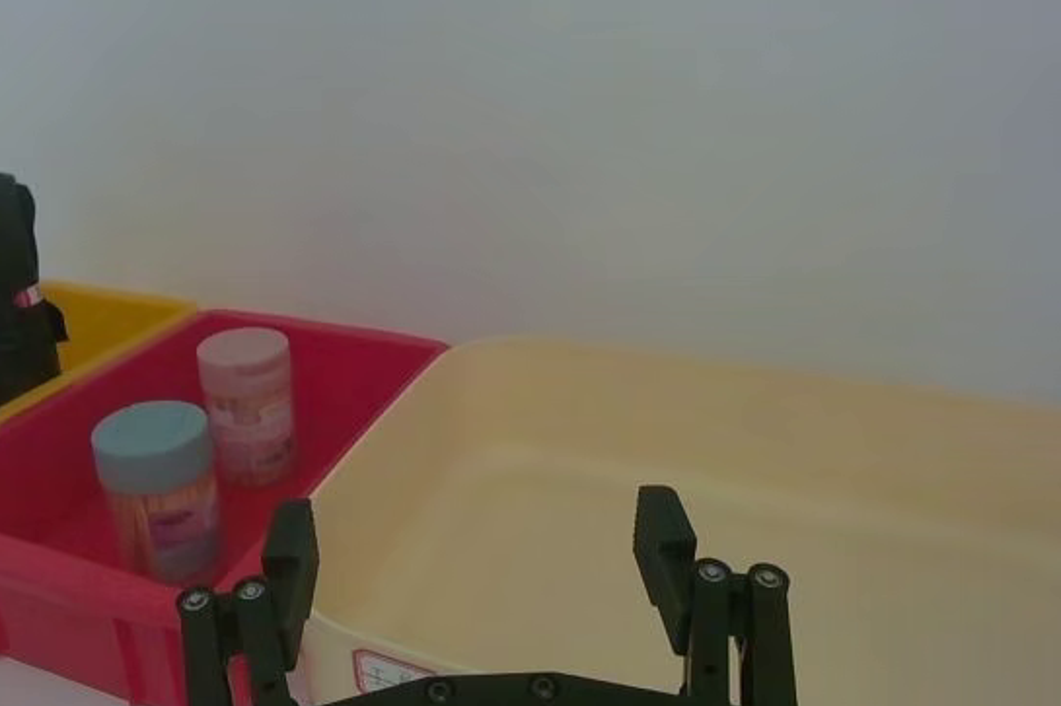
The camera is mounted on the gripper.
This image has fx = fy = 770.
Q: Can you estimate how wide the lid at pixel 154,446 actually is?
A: The lid at pixel 154,446: about 4.8 centimeters.
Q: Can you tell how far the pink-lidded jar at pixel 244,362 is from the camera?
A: It's roughly 40.0 centimeters from the lens.
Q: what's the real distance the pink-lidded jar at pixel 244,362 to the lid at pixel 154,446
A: Close to 8.7 centimeters.
